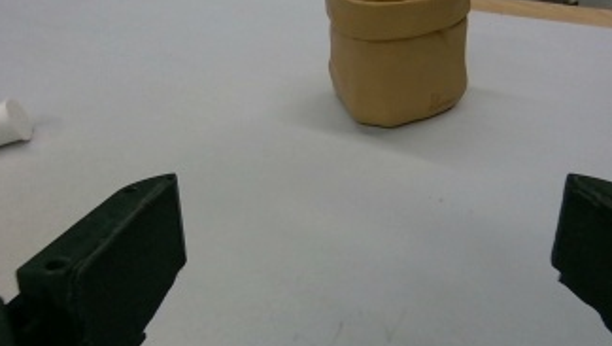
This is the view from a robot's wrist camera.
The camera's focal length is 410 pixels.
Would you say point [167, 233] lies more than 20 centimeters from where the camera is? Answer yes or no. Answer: no
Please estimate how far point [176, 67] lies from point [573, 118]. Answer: 27.7 centimeters
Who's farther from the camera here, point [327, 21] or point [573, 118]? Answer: point [327, 21]
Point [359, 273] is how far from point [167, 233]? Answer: 10.4 centimeters
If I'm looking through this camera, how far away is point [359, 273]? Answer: 17.0 centimeters
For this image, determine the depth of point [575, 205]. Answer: 8.0 centimeters
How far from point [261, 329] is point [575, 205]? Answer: 11.7 centimeters
